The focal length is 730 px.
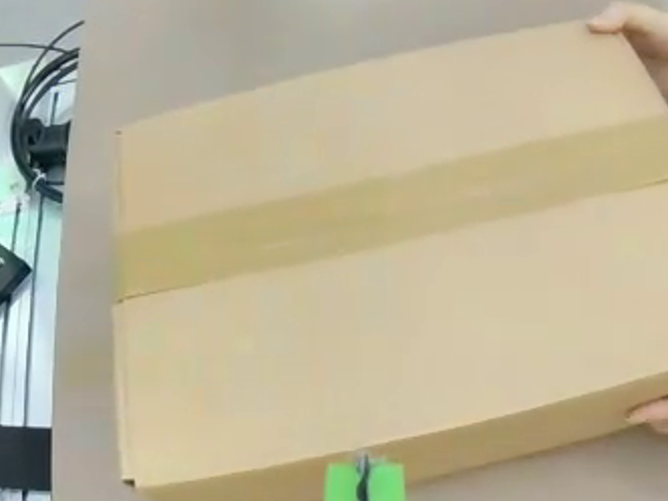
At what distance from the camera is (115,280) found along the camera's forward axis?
40.1 centimetres

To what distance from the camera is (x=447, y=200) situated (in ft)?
1.33

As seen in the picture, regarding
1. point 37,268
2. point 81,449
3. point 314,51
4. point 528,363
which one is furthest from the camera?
point 37,268

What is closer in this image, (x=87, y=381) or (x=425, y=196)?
(x=425, y=196)

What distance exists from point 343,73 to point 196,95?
201 millimetres

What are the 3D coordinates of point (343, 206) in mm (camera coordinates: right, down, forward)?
(5, -26, 414)

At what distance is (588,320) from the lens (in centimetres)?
35.4

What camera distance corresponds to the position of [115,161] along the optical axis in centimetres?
45.6

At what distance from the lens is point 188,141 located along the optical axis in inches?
18.04

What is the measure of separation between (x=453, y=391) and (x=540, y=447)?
10.7 cm

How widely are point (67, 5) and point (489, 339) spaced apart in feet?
7.30

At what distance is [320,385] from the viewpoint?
357 mm

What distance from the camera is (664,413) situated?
35.6cm

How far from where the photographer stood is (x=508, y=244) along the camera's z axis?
1.259ft

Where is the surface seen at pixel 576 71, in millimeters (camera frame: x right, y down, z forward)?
(158, -119, 444)

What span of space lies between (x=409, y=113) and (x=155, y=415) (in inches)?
9.36

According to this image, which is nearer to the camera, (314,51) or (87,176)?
(87,176)

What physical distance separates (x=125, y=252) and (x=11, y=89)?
0.55m

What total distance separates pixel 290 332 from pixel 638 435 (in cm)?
24.3

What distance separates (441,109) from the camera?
0.44m

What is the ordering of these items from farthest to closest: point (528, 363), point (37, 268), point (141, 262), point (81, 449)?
point (37, 268) > point (81, 449) > point (141, 262) > point (528, 363)

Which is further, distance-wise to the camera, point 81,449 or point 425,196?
point 81,449

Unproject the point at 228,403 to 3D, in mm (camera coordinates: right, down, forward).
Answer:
(-54, 77, 356)
